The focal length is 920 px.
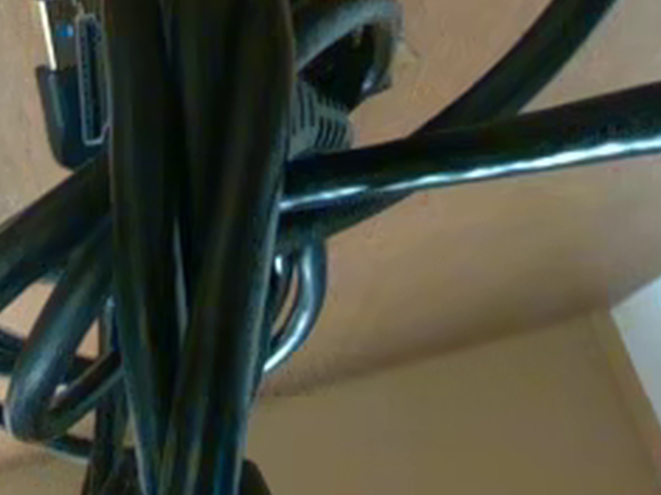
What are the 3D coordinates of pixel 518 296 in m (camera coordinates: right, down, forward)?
(0.159, 0.041, 0.822)

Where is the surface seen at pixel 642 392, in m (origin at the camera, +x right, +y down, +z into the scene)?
(0.328, 0.153, 1.042)

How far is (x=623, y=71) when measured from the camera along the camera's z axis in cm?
40.2

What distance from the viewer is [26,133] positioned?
29.0cm

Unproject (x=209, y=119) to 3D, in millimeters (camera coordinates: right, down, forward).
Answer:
(-12, -12, 86)

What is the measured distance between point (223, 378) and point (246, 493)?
0.52 inches

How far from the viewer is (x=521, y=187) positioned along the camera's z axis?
0.51 meters

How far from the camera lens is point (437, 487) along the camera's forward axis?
0.95 metres

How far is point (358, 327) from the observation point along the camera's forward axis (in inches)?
29.08

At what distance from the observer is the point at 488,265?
668 millimetres

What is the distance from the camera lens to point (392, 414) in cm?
96.7

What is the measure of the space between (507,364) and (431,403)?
98 millimetres

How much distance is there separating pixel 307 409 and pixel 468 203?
1.601 ft

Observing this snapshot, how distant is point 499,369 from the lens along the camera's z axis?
3.326 feet

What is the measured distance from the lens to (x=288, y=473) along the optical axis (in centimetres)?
92.1

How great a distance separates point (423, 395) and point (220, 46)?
916 mm
